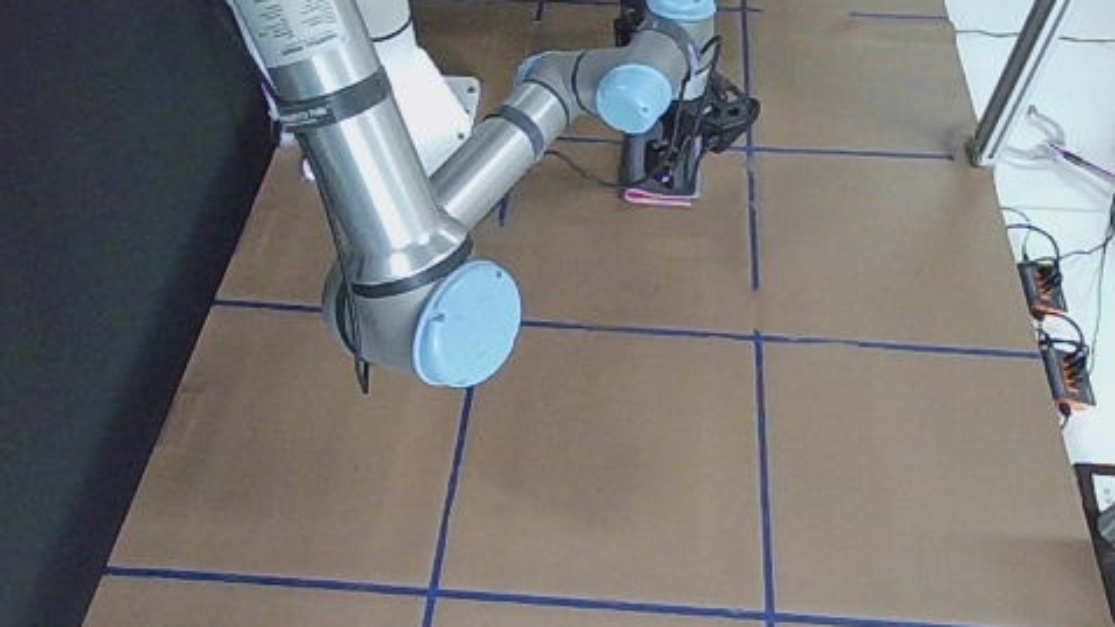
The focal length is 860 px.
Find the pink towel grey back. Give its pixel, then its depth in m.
(640, 194), 1.391 m
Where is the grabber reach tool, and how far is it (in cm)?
(1048, 136), 162.6 cm
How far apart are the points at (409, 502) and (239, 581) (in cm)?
21.7
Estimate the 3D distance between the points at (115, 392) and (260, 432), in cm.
23.7
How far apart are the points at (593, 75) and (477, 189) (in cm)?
19.7
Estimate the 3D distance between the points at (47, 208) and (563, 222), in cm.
68.8
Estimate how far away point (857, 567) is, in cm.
104.0
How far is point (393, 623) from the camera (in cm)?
100.2
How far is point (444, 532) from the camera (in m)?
1.065
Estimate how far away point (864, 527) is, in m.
1.069
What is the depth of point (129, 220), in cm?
119.2
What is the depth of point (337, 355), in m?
1.220
